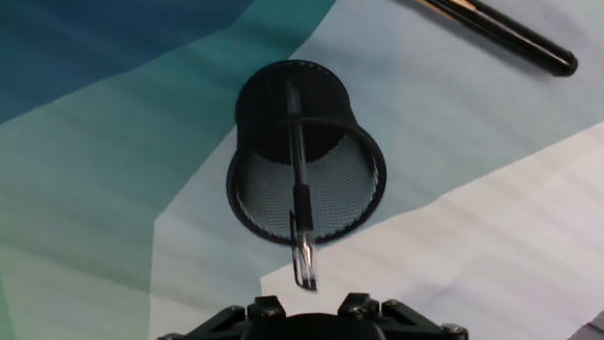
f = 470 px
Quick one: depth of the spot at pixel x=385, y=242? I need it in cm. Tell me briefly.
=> Close to 42.1 cm.
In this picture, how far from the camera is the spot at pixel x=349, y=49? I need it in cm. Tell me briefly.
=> That's 32.1 cm.
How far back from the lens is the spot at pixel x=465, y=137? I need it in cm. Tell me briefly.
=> I'd estimate 36.9 cm.
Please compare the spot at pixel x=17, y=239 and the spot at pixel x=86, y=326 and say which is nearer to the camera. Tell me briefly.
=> The spot at pixel x=17, y=239 is in front.
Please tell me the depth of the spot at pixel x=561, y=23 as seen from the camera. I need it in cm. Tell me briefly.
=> The spot at pixel x=561, y=23 sits about 32.7 cm away.
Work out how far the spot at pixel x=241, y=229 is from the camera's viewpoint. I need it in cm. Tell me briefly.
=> Roughly 39.5 cm.
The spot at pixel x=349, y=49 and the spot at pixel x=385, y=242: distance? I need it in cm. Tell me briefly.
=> The distance is about 18.4 cm.
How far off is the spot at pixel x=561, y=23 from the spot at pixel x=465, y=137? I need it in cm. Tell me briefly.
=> About 10.2 cm, straight-line.
